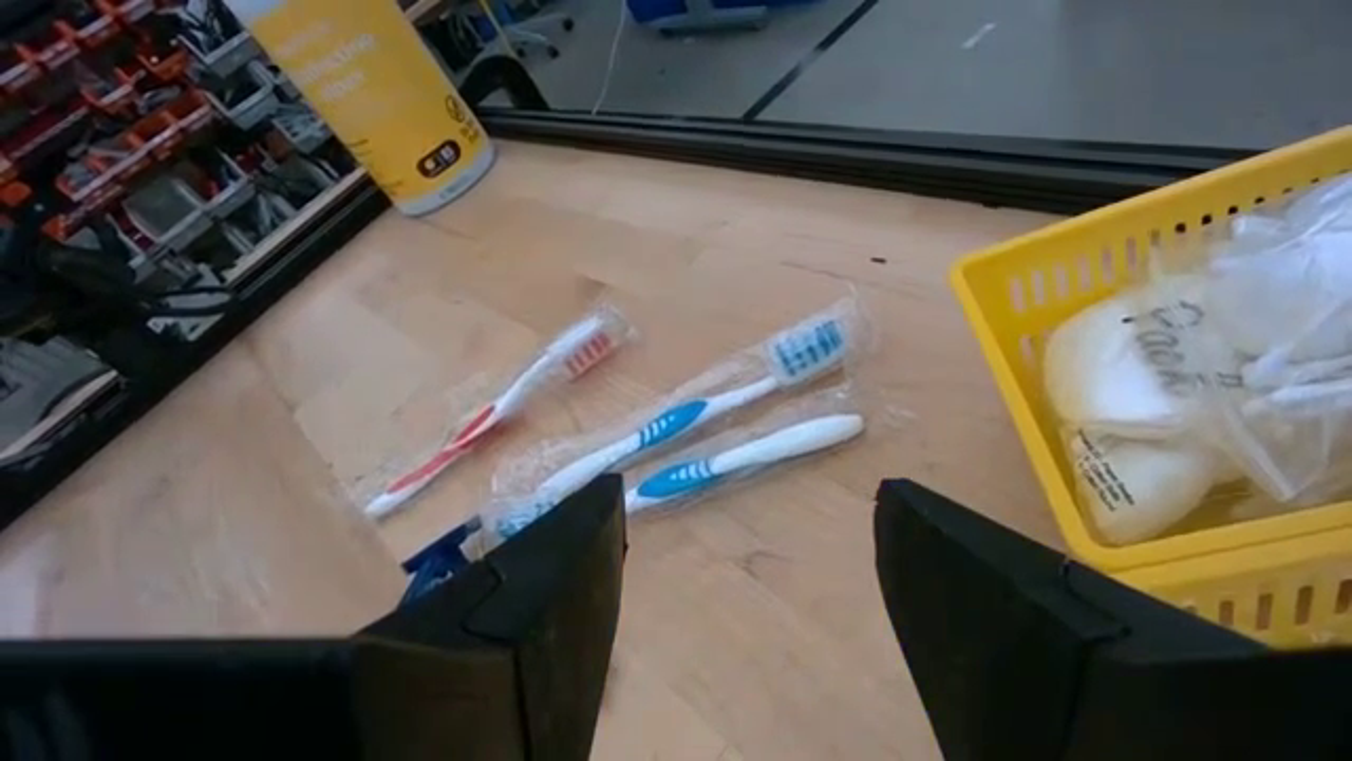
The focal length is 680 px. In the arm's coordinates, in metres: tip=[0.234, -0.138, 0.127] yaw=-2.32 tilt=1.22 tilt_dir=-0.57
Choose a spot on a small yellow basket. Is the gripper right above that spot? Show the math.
Small yellow basket: pixel (1015, 275)
Spot straight below the gripper: (917, 757)
Gap right in the image ≈ 0.071 m
Gap up in the image ≈ 0.117 m
Image right, in the arm's axes = (cos(yaw), sin(yaw)) = (cos(-2.32), sin(-2.32)) = (-0.681, -0.732)
Image up, in the arm's axes = (-sin(yaw), cos(yaw)) = (0.732, -0.681)
Move = gap right · image right + gap up · image up = 0.071 · (-0.681, -0.732) + 0.117 · (0.732, -0.681) = (0.037, -0.132) m
Target = tip + move = (0.234, -0.138) + (0.037, -0.132) = (0.271, -0.270) m
Length of the move = √(0.037² + (-0.132)²) = 0.137 m
Lined up (within 0.02 m)? 0.137 ≥ 0.02, so no
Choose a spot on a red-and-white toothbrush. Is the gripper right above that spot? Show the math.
Red-and-white toothbrush: pixel (497, 413)
Spot straight below the gripper: (917, 757)
Gap right in the image ≈ -0.169 m
Gap up in the image ≈ 0.185 m
Image right, in the arm's axes = (cos(yaw), sin(yaw)) = (cos(-2.32), sin(-2.32)) = (-0.681, -0.732)
Image up, in the arm's axes = (-sin(yaw), cos(yaw)) = (0.732, -0.681)
Move = gap right · image right + gap up · image up = -0.169 · (-0.681, -0.732) + 0.185 · (0.732, -0.681) = (0.251, -0.002) m
Target = tip + move = (0.234, -0.138) + (0.251, -0.002) = (0.485, -0.140) m
Length of the move = √(0.251² + (-0.002)²) = 0.251 m
Lined up (within 0.02 m)? 0.251 ≥ 0.02, so no
